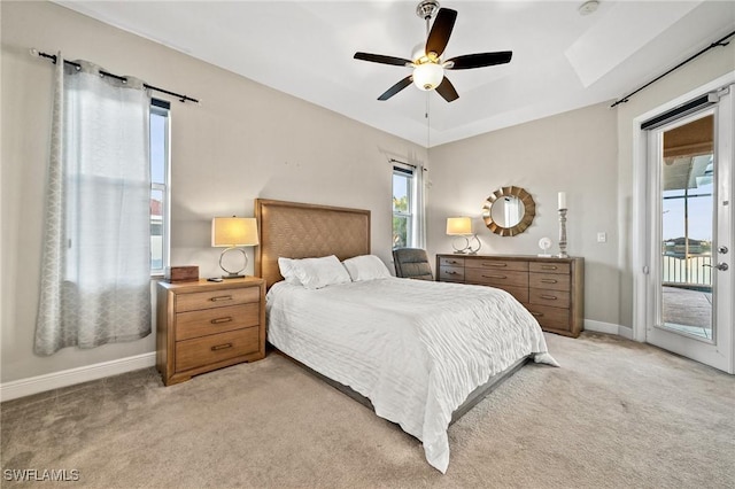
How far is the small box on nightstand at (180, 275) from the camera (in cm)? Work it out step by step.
Opposite edges: (165, 275), (199, 274)
Actual span ≈ 30.8 cm
Span in the image = √((199 − 165)² + (275 − 274)²) = 34 px
Focal length ≈ 300 px
Depth = focal length × actual span ÷ span in the image = 300 × 30.8 ÷ 34 = 271.8 cm
